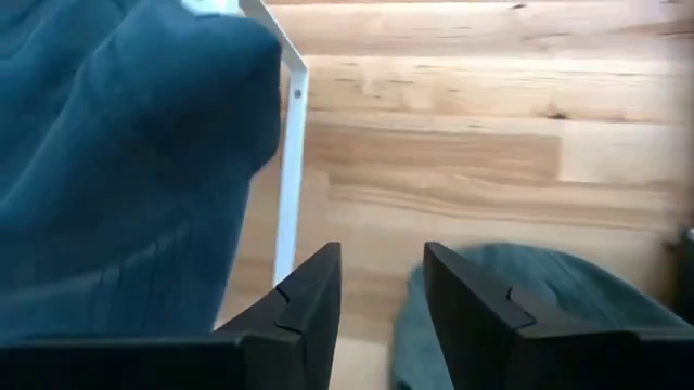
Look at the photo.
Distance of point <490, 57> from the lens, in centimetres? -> 26.5 cm
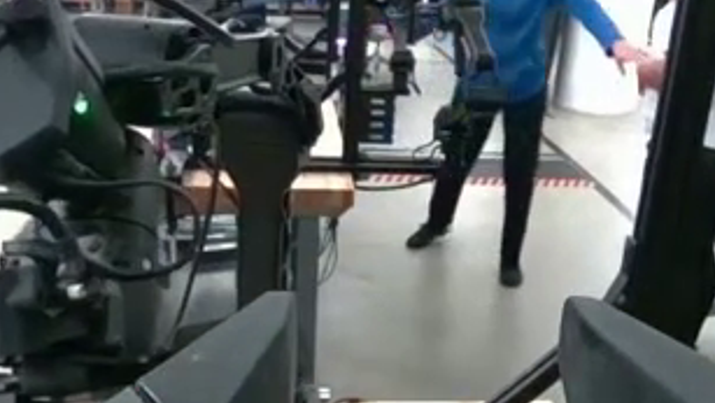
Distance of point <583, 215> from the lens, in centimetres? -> 415.5 cm
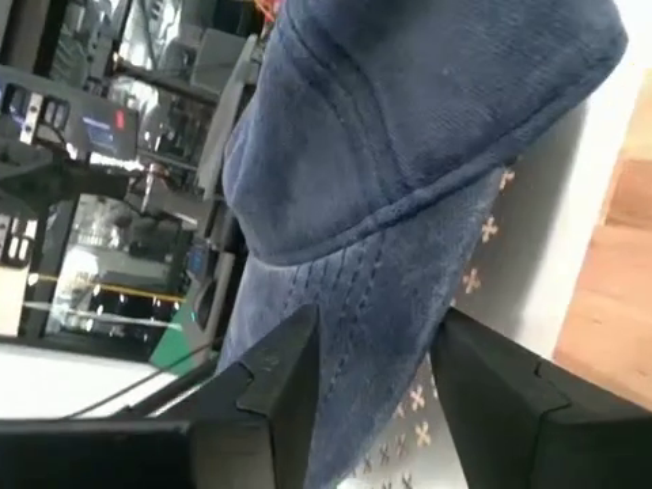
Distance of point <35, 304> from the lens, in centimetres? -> 343.5 cm
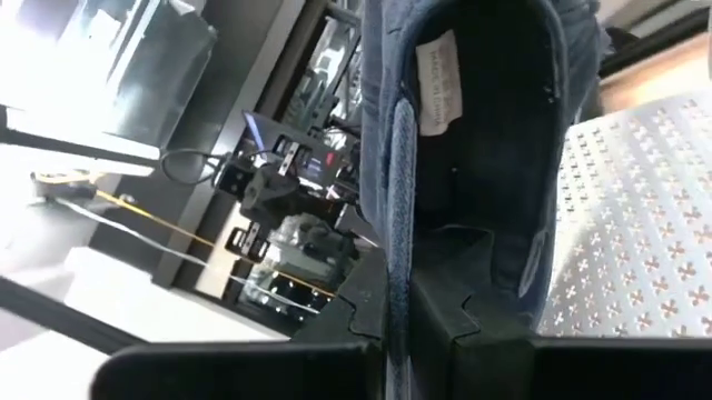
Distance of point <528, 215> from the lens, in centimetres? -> 15.3 cm
